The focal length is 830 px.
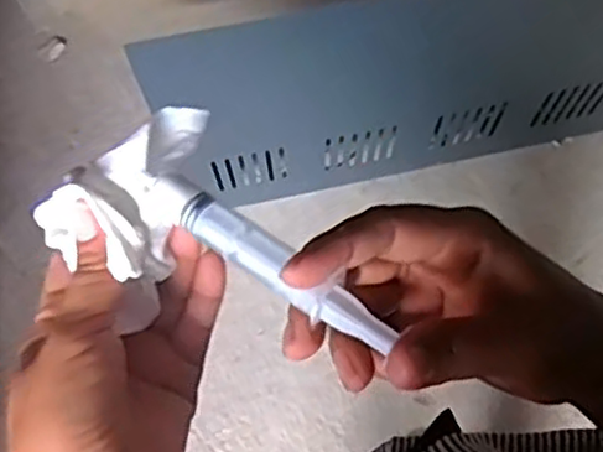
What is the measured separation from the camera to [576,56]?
1.116m

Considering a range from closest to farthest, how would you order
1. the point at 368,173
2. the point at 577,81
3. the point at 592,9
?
the point at 592,9, the point at 577,81, the point at 368,173

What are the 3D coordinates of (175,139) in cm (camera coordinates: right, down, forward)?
(-5.3, -3.6, 34.8)

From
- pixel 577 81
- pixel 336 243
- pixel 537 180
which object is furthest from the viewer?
pixel 537 180

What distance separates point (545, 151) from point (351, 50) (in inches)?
21.66

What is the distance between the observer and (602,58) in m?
1.138

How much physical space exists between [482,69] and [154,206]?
86.5 cm

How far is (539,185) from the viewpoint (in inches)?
56.71

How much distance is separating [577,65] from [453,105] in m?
0.177

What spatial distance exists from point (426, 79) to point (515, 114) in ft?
0.621

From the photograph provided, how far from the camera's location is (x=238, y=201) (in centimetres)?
127.6

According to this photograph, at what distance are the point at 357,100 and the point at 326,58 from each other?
0.106 meters

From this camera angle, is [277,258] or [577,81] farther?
[577,81]

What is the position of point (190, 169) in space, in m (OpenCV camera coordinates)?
(-0.154, -0.079, 1.154)

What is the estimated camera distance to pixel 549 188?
56.46 inches

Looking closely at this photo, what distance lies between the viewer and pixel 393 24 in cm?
102.1

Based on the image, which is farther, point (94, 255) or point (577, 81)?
point (577, 81)

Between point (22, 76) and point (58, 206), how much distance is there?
1.211m

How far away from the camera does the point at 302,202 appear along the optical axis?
1.442 m

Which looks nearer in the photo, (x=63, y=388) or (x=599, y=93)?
(x=63, y=388)

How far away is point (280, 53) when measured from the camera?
101.5cm

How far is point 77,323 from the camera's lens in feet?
1.059

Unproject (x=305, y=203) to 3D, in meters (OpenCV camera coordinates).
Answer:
(0.007, -0.039, 1.442)
